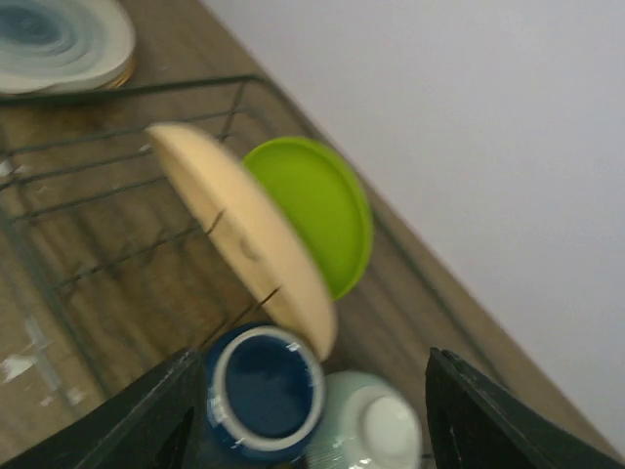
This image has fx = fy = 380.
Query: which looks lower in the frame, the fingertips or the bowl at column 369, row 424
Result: The bowl at column 369, row 424.
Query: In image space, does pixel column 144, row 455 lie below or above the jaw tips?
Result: Below.
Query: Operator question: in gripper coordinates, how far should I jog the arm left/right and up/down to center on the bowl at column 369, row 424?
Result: Right 3.9 centimetres, then down 16.7 centimetres.
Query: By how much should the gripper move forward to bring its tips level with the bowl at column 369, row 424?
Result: About 11.8 centimetres.
